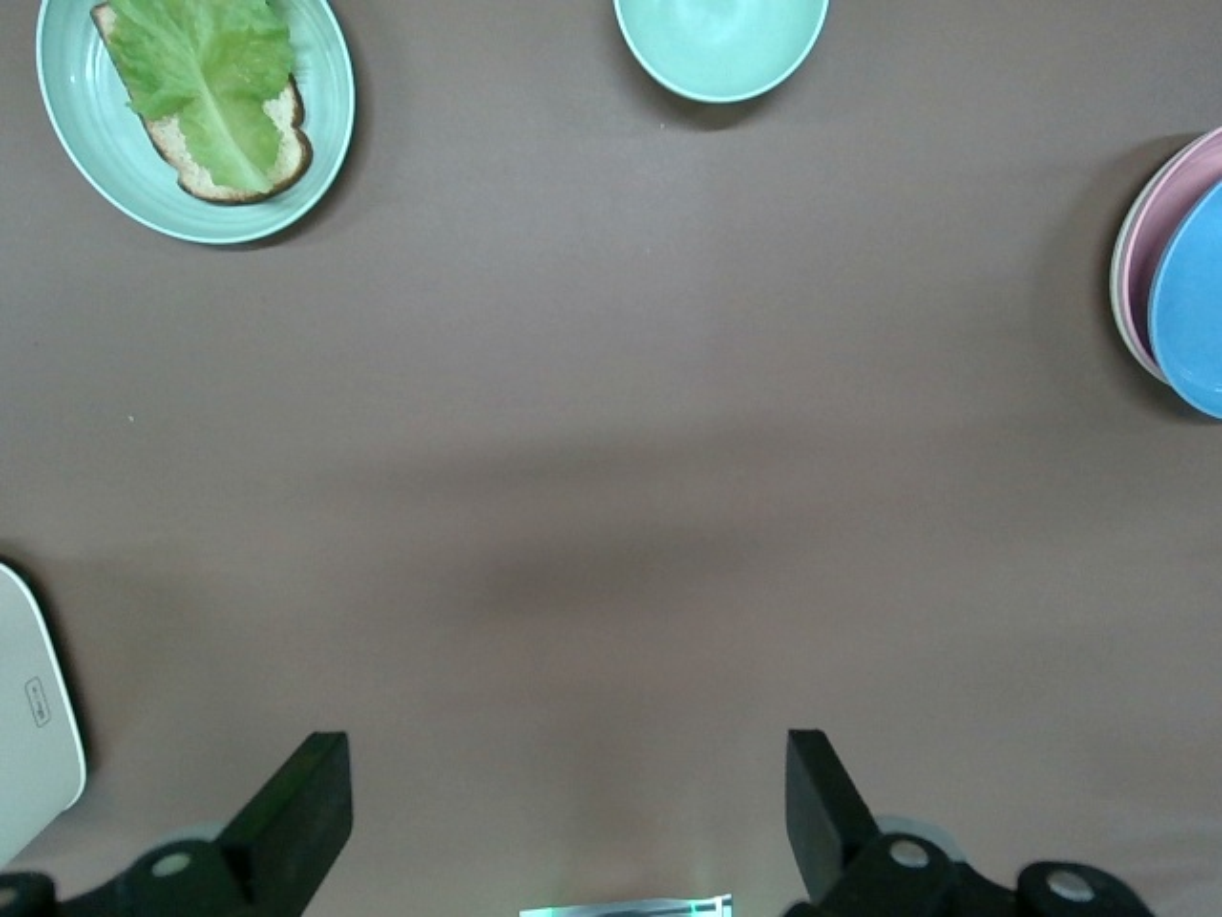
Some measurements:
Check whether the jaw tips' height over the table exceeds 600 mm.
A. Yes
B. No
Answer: B.
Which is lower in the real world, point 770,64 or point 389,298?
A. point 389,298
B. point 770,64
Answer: A.
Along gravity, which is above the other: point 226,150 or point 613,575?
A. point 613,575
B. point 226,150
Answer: B.
